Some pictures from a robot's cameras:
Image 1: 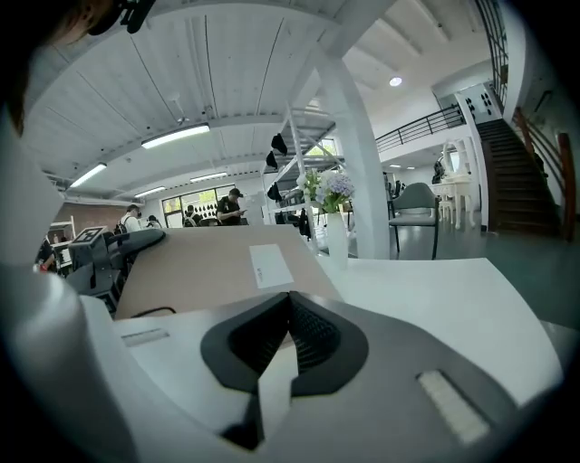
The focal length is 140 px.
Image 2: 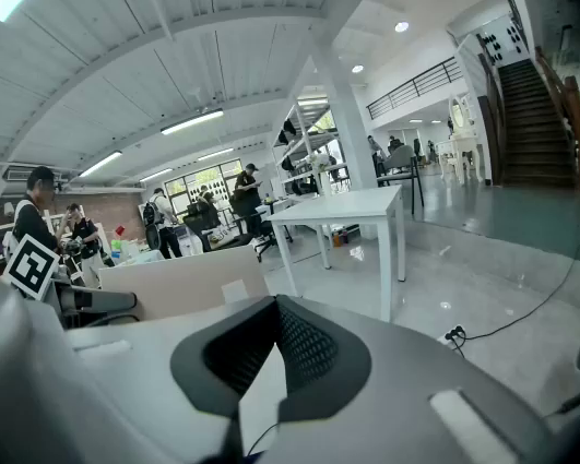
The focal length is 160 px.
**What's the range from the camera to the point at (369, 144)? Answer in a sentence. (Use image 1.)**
Its depth is about 98 cm.

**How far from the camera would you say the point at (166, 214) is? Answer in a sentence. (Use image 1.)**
I'd say 401 cm.

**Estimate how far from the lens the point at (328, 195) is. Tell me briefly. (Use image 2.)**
Looks like 132 cm.

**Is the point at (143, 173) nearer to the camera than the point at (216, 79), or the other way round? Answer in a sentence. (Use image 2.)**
The nearer one is the point at (216, 79).

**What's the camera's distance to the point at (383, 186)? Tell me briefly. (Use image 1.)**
105 cm or so.

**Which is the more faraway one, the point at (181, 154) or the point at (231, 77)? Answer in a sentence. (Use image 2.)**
The point at (181, 154), it's more distant.

